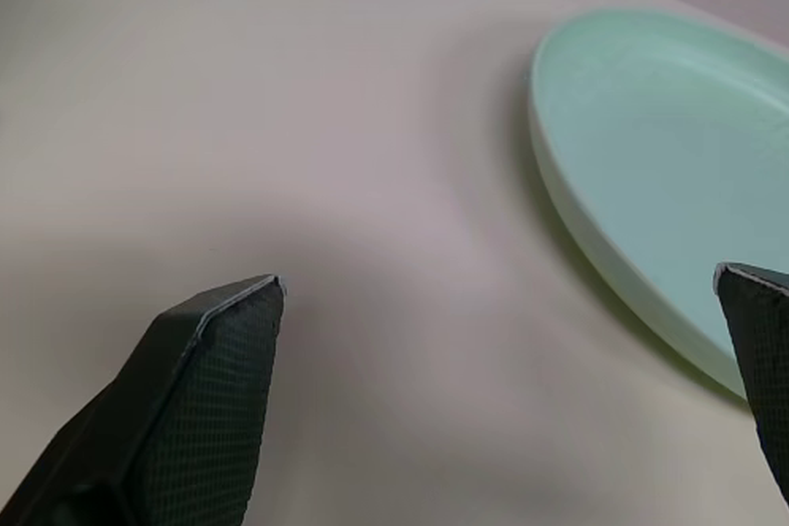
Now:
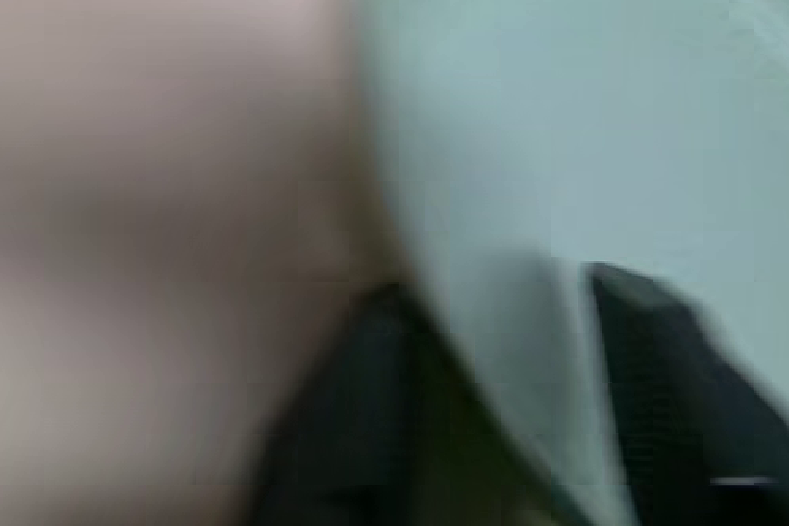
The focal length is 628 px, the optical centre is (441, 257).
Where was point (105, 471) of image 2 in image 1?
out of view
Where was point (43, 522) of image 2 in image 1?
out of view
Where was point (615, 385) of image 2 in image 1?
on the gripper
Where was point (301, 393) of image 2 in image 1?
on the gripper
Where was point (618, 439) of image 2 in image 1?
on the gripper
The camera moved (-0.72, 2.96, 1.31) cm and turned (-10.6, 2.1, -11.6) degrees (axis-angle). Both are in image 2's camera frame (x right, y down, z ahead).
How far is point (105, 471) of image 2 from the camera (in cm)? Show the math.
Same point in image 1: out of view, so can't triangulate
Estimated depth ≈ 8.0 cm
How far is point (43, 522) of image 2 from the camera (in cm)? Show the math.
Same point in image 1: out of view, so can't triangulate
Estimated depth ≈ 7.5 cm
